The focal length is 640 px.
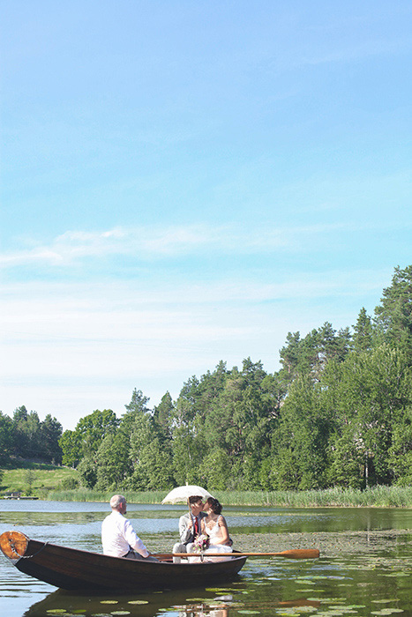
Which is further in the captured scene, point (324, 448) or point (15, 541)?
point (324, 448)

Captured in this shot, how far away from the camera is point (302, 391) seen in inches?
2847

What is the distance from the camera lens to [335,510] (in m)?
41.5

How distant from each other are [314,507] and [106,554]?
4035 centimetres

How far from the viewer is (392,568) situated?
13.7 metres

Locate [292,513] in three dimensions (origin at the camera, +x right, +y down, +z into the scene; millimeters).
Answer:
(5453, 12937, 40594)

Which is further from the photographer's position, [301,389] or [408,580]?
[301,389]

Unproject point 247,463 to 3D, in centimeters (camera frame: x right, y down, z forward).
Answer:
(511, 1908, 7931)

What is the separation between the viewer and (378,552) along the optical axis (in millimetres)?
16812

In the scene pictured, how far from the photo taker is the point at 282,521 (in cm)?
3256

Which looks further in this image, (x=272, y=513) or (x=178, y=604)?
(x=272, y=513)

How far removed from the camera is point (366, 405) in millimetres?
63250

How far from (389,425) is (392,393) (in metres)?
3.10

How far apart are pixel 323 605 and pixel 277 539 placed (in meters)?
11.2

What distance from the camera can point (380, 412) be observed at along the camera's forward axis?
63094 millimetres

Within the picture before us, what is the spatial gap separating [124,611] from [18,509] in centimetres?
5173

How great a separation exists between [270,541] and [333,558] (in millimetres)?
4666

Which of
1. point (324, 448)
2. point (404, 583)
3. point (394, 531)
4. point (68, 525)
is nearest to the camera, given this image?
point (404, 583)

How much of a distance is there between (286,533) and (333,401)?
47971 mm

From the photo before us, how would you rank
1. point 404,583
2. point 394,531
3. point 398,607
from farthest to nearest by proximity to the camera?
point 394,531 → point 404,583 → point 398,607

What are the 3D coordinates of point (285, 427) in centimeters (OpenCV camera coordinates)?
(930, 1390, 7538)

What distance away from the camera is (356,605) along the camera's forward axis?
9859 millimetres

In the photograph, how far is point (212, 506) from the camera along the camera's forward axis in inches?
511
